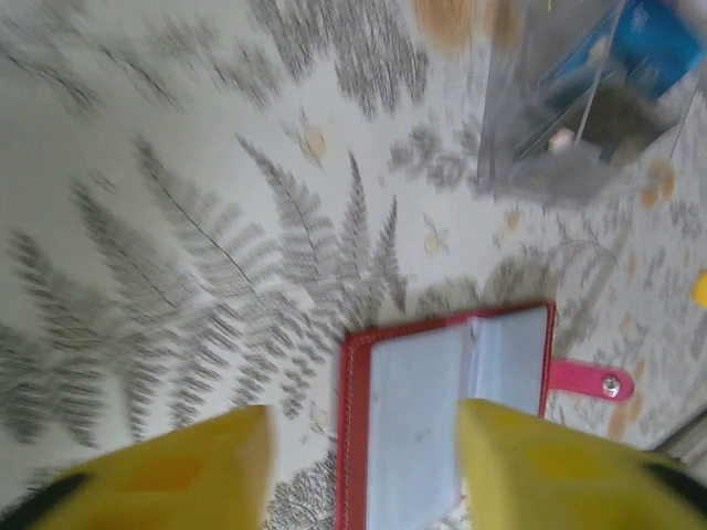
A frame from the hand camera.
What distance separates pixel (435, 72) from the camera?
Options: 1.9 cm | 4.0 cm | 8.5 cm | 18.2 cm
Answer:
18.2 cm
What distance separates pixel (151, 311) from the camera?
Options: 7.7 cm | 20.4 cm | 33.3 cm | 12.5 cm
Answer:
12.5 cm
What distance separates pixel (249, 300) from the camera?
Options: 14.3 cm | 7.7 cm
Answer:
14.3 cm
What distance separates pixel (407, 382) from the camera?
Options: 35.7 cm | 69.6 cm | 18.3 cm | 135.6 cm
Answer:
18.3 cm
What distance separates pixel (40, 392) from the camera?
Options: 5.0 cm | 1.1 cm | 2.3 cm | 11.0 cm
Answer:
11.0 cm
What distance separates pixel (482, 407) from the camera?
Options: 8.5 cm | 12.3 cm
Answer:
8.5 cm
